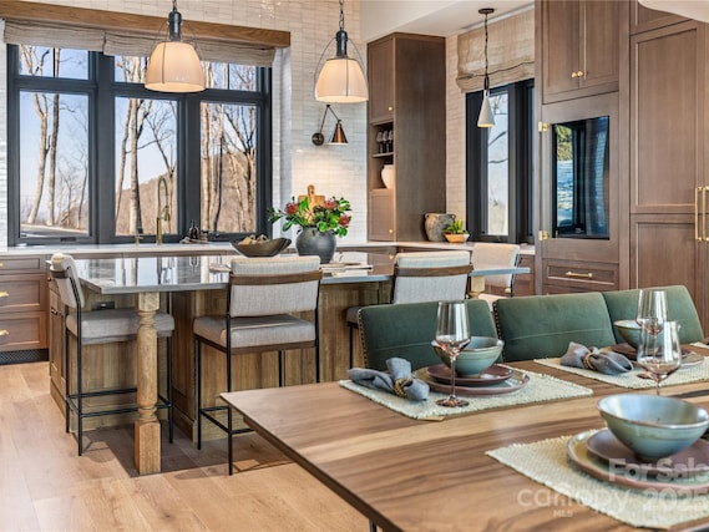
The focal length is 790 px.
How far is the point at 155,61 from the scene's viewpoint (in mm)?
4125

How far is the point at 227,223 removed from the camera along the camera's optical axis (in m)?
7.68

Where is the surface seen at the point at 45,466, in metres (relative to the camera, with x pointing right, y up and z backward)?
(-1.40, -0.91, -3.56)

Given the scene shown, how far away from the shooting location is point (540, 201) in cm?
527

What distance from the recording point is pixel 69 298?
3.85m

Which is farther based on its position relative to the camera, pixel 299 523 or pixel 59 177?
pixel 59 177

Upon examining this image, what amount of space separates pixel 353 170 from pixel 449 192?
98 cm

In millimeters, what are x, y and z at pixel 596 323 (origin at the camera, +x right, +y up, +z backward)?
(740, -176, -2441)

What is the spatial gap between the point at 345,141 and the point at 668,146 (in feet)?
12.2

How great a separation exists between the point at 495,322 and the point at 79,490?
195cm

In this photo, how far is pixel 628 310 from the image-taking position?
99.5 inches

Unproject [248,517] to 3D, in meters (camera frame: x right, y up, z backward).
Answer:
(-0.40, -0.94, -2.96)

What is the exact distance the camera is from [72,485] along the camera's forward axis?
3.32m

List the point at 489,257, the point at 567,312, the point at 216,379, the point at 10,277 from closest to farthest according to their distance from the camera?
1. the point at 567,312
2. the point at 216,379
3. the point at 489,257
4. the point at 10,277

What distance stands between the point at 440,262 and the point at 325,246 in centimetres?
90

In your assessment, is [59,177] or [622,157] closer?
[622,157]

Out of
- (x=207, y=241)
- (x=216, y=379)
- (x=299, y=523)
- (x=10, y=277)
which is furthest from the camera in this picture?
(x=207, y=241)

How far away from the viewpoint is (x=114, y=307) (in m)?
4.28

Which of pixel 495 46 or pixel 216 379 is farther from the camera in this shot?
pixel 495 46

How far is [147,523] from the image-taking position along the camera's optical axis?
2.90m

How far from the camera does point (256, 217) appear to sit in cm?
781

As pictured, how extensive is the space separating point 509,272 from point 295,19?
164 inches

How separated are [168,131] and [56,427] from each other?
3.84 metres
